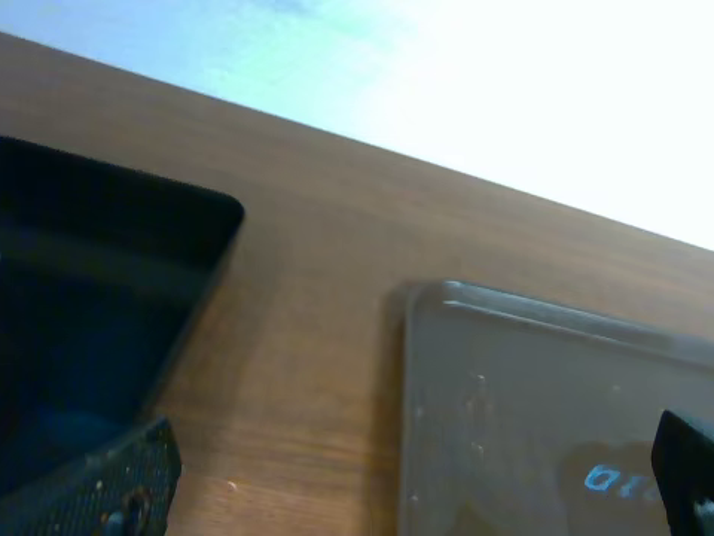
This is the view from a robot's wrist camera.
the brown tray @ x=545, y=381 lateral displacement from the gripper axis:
95 mm right
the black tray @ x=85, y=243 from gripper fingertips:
330 mm
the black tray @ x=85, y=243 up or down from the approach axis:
down
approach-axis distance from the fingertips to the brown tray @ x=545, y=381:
218 mm
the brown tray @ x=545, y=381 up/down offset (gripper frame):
163 mm down
